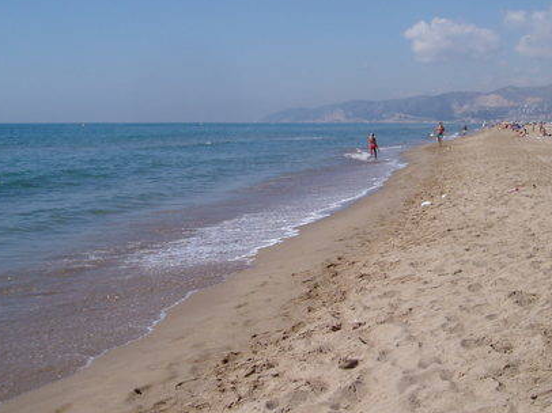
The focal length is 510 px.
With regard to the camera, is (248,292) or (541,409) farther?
(248,292)

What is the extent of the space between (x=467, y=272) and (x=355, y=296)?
1418mm

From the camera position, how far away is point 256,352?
521 centimetres

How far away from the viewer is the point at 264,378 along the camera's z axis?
4481 millimetres

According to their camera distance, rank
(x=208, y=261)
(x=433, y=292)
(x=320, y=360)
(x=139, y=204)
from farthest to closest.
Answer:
(x=139, y=204) > (x=208, y=261) > (x=433, y=292) > (x=320, y=360)

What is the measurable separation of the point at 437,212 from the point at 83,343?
7.73m

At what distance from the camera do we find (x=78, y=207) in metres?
15.9

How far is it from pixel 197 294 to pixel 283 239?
3.59 meters

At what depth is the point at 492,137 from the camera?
44.0 metres

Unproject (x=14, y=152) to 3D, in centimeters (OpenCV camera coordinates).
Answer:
(-2320, -481, 4606)

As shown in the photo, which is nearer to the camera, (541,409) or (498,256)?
(541,409)

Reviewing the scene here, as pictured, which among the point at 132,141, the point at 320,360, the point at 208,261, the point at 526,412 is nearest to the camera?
the point at 526,412

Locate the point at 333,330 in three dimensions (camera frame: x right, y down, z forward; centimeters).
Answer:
(60, 127, 523)

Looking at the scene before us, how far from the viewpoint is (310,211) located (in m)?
14.8

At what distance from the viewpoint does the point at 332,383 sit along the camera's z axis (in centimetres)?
408

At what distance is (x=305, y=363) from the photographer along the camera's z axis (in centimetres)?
457

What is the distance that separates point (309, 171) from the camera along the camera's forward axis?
27.9 meters

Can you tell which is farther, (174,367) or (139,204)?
(139,204)

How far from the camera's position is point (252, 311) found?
6.61m

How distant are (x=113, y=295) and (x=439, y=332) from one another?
4931 millimetres

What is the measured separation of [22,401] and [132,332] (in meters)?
1.62

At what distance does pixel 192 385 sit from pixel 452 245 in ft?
15.1

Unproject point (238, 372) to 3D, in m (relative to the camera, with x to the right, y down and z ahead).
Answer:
(-0.34, 1.53, 4.77)
